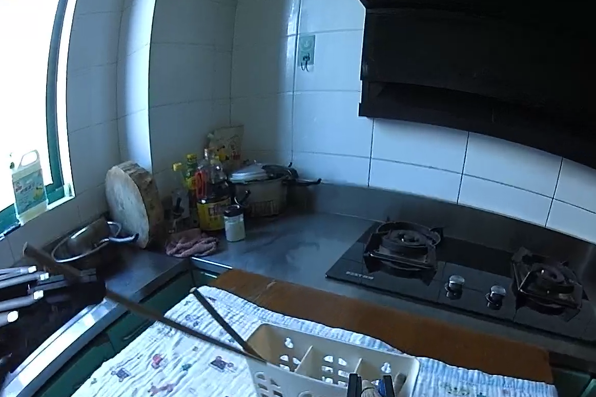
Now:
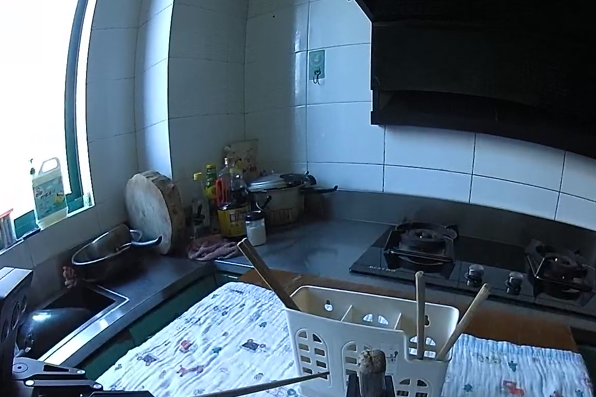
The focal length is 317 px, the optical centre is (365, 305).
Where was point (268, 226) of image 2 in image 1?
[248, 220]
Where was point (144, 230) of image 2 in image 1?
[123, 223]
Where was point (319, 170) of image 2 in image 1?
[303, 161]
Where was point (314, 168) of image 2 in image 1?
[299, 158]
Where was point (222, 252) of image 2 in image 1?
[199, 249]
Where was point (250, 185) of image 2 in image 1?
[232, 175]
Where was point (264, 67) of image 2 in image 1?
[252, 51]
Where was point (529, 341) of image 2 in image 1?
[502, 370]
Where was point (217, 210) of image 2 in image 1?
[196, 203]
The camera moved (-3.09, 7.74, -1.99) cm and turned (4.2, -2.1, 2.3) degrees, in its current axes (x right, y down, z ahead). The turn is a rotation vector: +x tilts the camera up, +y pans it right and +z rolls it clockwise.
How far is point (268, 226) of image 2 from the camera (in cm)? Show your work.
Same point in image 1: (248, 220)
Lens distortion: too large to triangulate
Depth by eye: about 113.9 cm
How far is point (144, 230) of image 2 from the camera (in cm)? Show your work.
Same point in image 1: (123, 223)
Lens distortion: too large to triangulate
Depth by eye: about 90.4 cm
